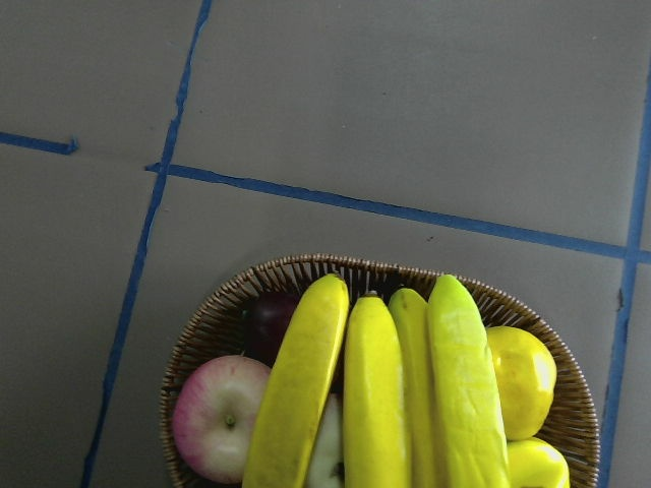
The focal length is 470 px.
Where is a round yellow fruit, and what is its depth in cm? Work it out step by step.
Location: (523, 361)
Edge pixels: (517, 328), (536, 432)
Size in pixels = sqrt((536 - 517)^2 + (432 - 328)^2) = 106 px
Real size ≈ 6.5 cm
Distance = focal length * real size / size in pixels = 470 * 6.5 / 106 = 28.8 cm
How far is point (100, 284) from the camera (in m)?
0.41
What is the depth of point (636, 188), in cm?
38.5
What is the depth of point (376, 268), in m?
0.35
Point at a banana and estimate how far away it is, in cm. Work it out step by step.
Location: (469, 414)
Edge pixels: (435, 387), (495, 378)
Size in pixels = sqrt((495 - 435)^2 + (387 - 378)^2) = 61 px
Real size ≈ 3.5 cm
Distance = focal length * real size / size in pixels = 470 * 3.5 / 61 = 27.0 cm
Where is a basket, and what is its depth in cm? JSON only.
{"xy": [214, 332], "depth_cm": 37.0}
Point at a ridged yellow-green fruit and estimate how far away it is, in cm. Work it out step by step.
Location: (283, 437)
Edge pixels: (270, 375), (328, 391)
Size in pixels = sqrt((328 - 270)^2 + (391 - 375)^2) = 60 px
Real size ≈ 3.7 cm
Distance = focal length * real size / size in pixels = 470 * 3.7 / 60 = 29.0 cm
